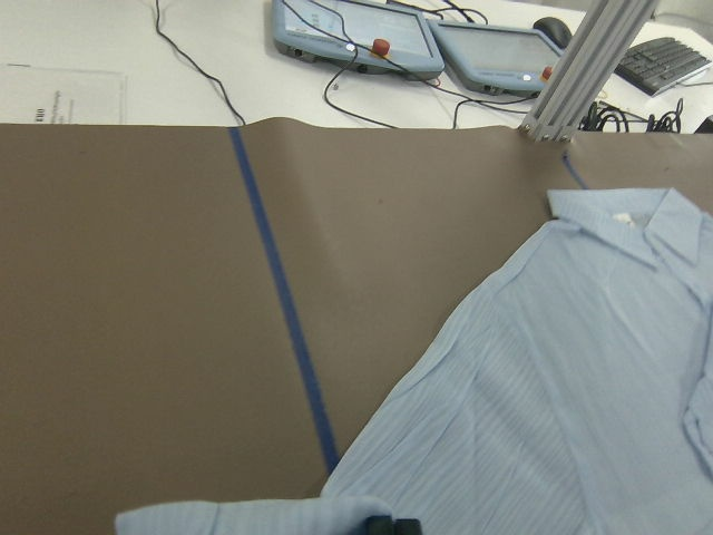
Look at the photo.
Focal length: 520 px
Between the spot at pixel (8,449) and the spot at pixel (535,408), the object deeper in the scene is the spot at pixel (535,408).
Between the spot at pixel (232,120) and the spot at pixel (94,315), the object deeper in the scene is the spot at pixel (232,120).
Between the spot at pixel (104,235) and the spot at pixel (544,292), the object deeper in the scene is the spot at pixel (544,292).
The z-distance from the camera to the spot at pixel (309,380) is 35.7 centimeters.
